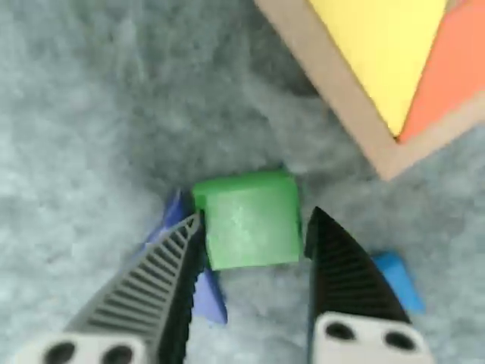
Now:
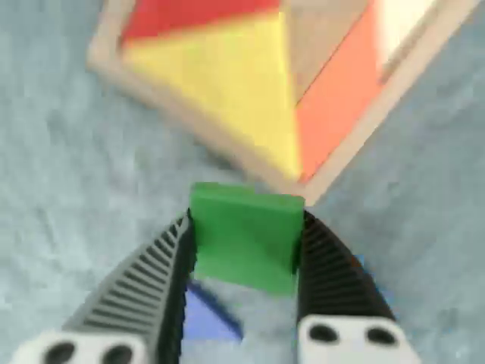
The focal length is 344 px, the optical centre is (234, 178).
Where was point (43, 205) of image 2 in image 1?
out of view
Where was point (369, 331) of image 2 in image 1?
on the gripper
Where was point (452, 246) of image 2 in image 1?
out of view
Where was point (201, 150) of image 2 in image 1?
[257, 61]
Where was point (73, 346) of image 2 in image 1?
on the gripper
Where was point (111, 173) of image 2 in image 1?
[94, 59]
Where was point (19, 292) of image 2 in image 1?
out of view
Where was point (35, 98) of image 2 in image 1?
out of view
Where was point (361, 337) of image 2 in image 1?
on the gripper
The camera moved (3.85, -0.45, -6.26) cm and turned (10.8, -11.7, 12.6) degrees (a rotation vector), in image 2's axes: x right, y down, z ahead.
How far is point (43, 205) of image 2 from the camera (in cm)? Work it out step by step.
Same point in image 1: out of view, so can't triangulate
Estimated depth: about 18.3 cm
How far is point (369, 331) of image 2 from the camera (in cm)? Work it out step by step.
Same point in image 1: it moves with the camera, so can't triangulate
Estimated depth: about 7.5 cm
